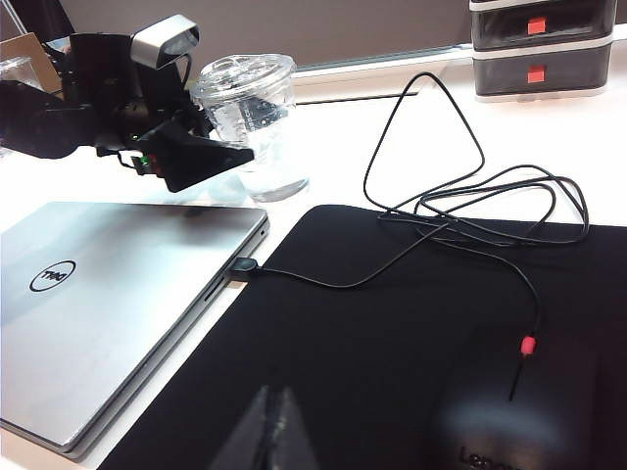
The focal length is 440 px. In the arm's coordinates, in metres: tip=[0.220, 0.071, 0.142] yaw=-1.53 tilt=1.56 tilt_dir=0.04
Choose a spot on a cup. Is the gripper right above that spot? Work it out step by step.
Cup: pixel (250, 109)
Going straight down, the gripper lands: below the picture
Offset right in the picture ≈ -0.061 m
Offset up in the picture ≈ 0.317 m
Picture right, in the arm's axes = (cos(yaw), sin(yaw)) = (cos(-1.53), sin(-1.53)) = (0.041, -0.999)
Picture up, in the arm's axes = (-sin(yaw), cos(yaw)) = (0.999, 0.041)
Move = offset right * picture right + offset up * picture up = -0.061 * (0.041, -0.999) + 0.317 * (0.999, 0.041) = (0.314, 0.074) m
Target = tip + move = (0.220, 0.071) + (0.314, 0.074) = (0.534, 0.145) m
Length of the move = sqrt(0.314^2 + 0.074^2) = 0.323 m
Lined up (within 0.02 m)? 0.323 >= 0.02, so no
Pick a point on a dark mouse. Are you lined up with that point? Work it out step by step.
Dark mouse: pixel (509, 431)
Going straight down, the gripper lands: below the picture
Offset right in the picture ≈ 0.064 m
Offset up in the picture ≈ 0.046 m
Picture right, in the arm's axes = (cos(yaw), sin(yaw)) = (cos(-1.53), sin(-1.53)) = (0.041, -0.999)
Picture up, in the arm's axes = (-sin(yaw), cos(yaw)) = (0.999, 0.041)
Move = offset right * picture right + offset up * picture up = 0.064 * (0.041, -0.999) + 0.046 * (0.999, 0.041) = (0.049, -0.062) m
Target = tip + move = (0.220, 0.071) + (0.049, -0.062) = (0.269, 0.009) m
Length of the move = sqrt(0.049^2 + (-0.062)^2) = 0.079 m
Lined up (within 0.02 m)? 0.079 >= 0.02, so no
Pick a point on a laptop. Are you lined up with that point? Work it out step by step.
Laptop: pixel (109, 295)
Going straight down, the gripper lands: below the picture
Offset right in the picture ≈ -0.185 m
Offset up in the picture ≈ 0.203 m
Picture right, in the arm's axes = (cos(yaw), sin(yaw)) = (cos(-1.53), sin(-1.53)) = (0.041, -0.999)
Picture up, in the arm's axes = (-sin(yaw), cos(yaw)) = (0.999, 0.041)
Move = offset right * picture right + offset up * picture up = -0.185 * (0.041, -0.999) + 0.203 * (0.999, 0.041) = (0.195, 0.193) m
Target = tip + move = (0.220, 0.071) + (0.195, 0.193) = (0.415, 0.264) m
Length of the move = sqrt(0.195^2 + 0.193^2) = 0.274 m
Lined up (within 0.02 m)? 0.274 >= 0.02, so no
